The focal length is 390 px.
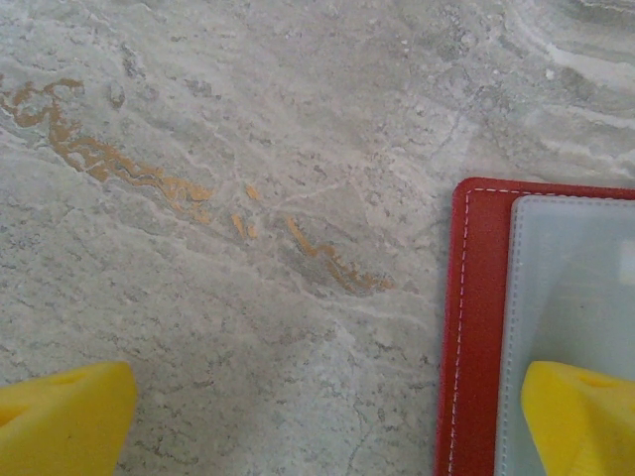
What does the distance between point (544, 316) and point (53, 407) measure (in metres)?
0.11

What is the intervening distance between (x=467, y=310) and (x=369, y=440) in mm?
42

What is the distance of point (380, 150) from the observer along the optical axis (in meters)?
0.11

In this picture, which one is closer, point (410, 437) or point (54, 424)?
point (54, 424)

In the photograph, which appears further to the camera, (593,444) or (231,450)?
(231,450)

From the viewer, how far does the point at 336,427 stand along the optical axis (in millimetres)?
101

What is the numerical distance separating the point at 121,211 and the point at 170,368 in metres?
0.04

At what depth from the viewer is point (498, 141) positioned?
10.6cm

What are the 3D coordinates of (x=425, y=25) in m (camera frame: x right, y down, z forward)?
(0.029, -0.060, 0.109)

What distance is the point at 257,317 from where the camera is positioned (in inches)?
4.08

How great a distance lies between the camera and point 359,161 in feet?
0.35

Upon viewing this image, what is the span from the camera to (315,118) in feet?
0.35

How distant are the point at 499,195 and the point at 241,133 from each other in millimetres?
71

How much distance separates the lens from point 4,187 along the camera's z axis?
107 millimetres

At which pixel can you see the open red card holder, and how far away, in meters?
(472, 327), 0.099 meters

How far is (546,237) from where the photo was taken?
0.10 metres

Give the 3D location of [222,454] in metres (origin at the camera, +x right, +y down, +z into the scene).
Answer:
(-0.026, 0.057, 0.101)

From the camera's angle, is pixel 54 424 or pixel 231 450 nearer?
pixel 54 424
